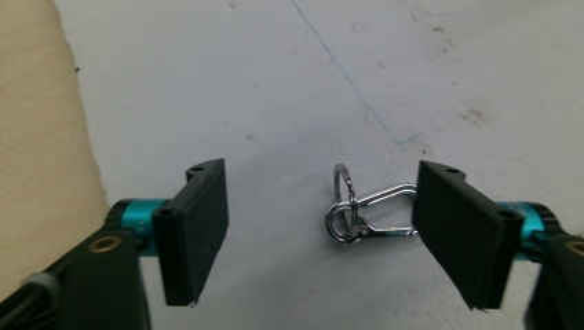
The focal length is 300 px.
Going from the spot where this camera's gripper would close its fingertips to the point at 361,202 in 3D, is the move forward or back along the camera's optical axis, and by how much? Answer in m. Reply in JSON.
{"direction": "forward", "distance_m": 0.023}

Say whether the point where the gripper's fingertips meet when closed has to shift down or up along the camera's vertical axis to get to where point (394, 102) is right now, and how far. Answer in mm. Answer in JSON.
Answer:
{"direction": "up", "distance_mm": 40}

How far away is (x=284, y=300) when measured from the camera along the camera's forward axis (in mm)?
126

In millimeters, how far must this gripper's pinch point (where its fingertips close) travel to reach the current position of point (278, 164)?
37

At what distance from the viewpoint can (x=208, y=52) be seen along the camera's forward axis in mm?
170

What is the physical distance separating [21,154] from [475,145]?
23.7 cm

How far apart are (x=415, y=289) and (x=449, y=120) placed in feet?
0.27

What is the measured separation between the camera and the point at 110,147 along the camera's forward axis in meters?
0.15

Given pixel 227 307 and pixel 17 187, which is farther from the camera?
pixel 17 187

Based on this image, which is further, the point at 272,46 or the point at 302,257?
the point at 272,46

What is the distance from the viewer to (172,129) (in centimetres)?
15.5

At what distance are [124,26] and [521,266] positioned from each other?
0.24 m

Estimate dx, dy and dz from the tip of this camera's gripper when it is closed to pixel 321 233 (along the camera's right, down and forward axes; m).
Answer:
(0.004, 0.023, 0.021)

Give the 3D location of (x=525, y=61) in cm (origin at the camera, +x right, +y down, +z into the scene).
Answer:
(12.4, -5.5, 15.7)

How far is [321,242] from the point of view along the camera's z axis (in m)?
0.13

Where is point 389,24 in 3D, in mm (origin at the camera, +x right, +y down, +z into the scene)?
(55, -81, 170)

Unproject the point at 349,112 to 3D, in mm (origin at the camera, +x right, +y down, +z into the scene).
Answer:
(29, -27, 153)

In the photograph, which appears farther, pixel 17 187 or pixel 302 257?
pixel 17 187

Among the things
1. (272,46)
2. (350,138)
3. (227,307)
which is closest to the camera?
(227,307)

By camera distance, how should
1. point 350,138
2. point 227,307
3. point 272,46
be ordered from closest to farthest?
point 227,307, point 350,138, point 272,46

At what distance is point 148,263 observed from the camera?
119 mm

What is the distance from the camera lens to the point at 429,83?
156 mm

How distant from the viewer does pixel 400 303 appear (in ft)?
0.41

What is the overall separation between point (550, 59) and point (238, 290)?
7.69 inches

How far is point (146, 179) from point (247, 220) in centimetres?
5.5

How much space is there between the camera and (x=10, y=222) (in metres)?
0.15
